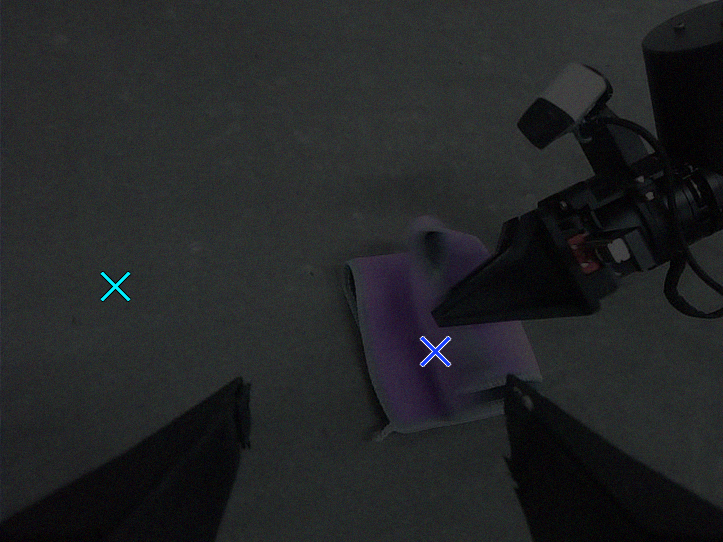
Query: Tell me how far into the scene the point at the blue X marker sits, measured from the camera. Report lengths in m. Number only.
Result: 0.350
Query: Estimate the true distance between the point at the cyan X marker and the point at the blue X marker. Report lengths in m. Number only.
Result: 0.209
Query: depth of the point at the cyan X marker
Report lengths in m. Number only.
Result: 0.320
